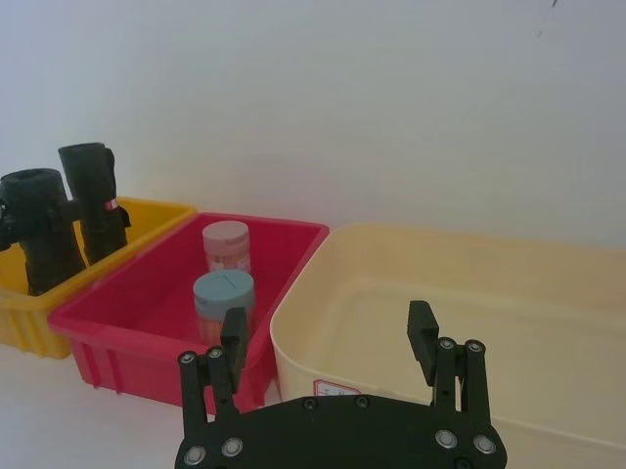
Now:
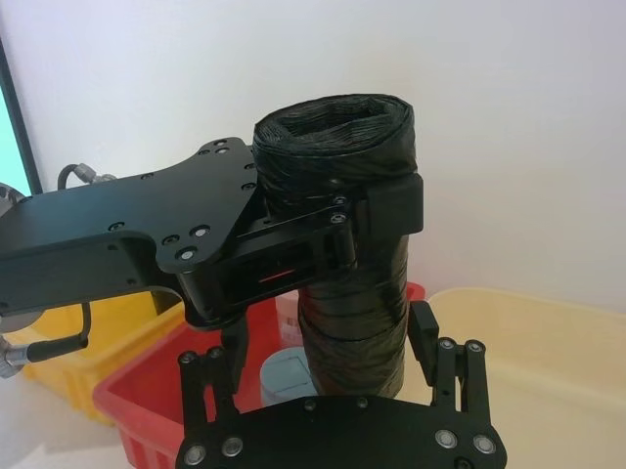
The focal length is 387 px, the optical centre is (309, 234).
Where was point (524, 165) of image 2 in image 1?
[402, 123]
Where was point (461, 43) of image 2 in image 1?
[348, 21]
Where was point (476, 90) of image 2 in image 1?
[363, 61]
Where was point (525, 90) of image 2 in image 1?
[399, 62]
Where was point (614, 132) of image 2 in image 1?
[462, 96]
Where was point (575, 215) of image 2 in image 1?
[441, 162]
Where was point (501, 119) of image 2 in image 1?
[383, 85]
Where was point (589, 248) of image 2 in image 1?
[452, 188]
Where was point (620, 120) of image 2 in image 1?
[465, 87]
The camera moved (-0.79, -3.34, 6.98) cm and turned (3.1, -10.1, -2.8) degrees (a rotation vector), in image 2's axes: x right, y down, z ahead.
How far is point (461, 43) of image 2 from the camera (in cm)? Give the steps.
Same point in image 1: (348, 21)
Lens distortion: small
Corrected for the turn = (348, 21) rotated by (-3.1, 10.1, 2.8) degrees = (427, 44)
Shift in x = 427 − 461 = -34 px
Pixels from centre = 427 − 309 = 118 px
Depth = (focal length × move right − pixels from centre × move ahead) / shift = (387 × (-0.79) − 118 × 6.98) / (-34) = (-305.73 − 823.64) / (-34) = -1129.37 / (-34) = 33.2 cm
